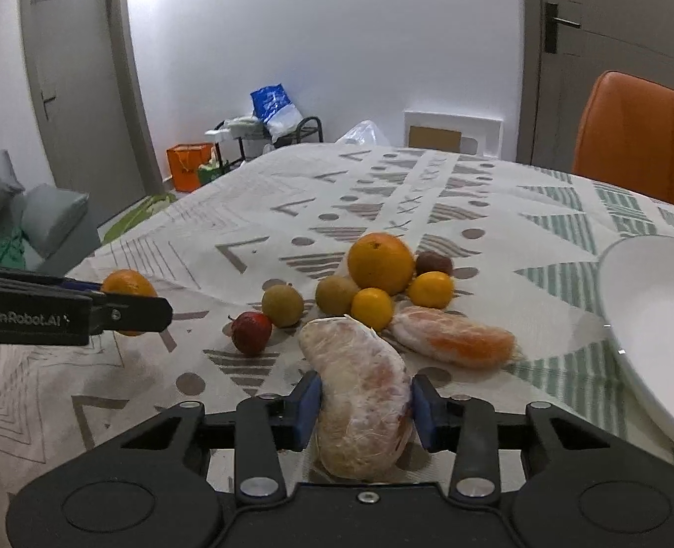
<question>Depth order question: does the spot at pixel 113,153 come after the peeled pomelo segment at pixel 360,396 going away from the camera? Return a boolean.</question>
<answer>true</answer>
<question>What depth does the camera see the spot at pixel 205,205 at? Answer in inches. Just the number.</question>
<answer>15.6</answer>
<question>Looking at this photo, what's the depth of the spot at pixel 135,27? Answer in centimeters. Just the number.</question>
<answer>188.3</answer>
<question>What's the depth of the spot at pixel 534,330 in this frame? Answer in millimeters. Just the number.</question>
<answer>195</answer>
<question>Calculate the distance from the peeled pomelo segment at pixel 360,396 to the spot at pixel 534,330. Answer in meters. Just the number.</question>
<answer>0.130</answer>
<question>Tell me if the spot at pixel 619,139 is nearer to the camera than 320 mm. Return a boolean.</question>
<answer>false</answer>
